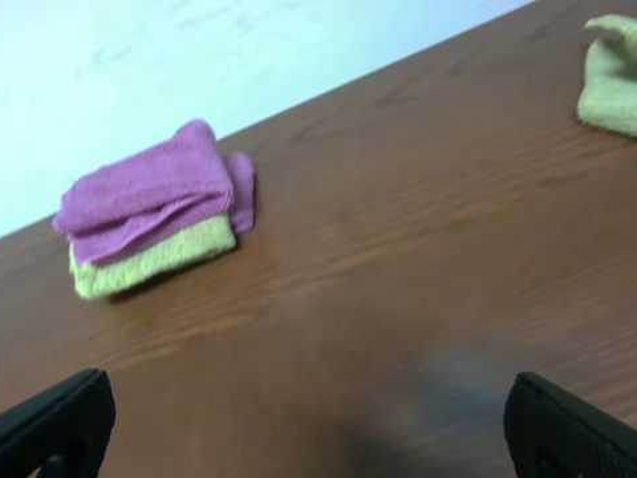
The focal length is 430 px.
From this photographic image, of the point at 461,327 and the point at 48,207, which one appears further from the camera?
the point at 48,207

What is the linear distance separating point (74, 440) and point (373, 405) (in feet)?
0.64

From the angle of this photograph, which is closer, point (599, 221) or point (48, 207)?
point (599, 221)

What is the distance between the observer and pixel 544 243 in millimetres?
294

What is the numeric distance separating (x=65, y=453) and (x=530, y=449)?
9.0 centimetres

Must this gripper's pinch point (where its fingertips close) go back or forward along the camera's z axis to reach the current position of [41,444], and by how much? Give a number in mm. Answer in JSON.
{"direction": "back", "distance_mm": 25}

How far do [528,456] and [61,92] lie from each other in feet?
2.04

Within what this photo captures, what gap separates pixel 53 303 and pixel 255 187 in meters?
0.24

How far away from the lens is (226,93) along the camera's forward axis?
584mm

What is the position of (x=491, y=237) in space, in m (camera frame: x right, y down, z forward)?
(0.124, -0.001, 0.312)

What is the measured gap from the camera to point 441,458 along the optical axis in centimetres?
21.6

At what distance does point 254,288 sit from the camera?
0.35 m

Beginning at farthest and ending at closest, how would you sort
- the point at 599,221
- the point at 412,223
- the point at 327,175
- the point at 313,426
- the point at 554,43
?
the point at 554,43
the point at 327,175
the point at 412,223
the point at 599,221
the point at 313,426

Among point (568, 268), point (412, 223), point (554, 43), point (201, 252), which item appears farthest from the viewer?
point (554, 43)

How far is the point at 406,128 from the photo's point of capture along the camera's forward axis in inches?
18.16

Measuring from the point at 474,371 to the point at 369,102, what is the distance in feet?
1.24

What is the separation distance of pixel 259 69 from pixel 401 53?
0.20 meters

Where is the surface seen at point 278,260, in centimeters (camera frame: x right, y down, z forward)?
(-3.5, 1.9, 37.0)

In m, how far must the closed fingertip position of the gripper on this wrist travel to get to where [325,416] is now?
0.17

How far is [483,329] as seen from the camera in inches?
10.29

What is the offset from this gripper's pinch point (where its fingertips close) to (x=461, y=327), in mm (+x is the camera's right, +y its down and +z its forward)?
(91, 20, 172)

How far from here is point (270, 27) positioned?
55.4 centimetres

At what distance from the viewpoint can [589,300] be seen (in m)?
0.25

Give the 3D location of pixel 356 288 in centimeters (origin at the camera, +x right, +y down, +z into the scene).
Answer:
(2.7, 3.7, 31.8)

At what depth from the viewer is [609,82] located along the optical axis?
375 millimetres

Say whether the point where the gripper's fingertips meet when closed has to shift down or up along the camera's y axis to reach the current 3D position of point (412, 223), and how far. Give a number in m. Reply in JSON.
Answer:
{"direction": "up", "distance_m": 0.046}
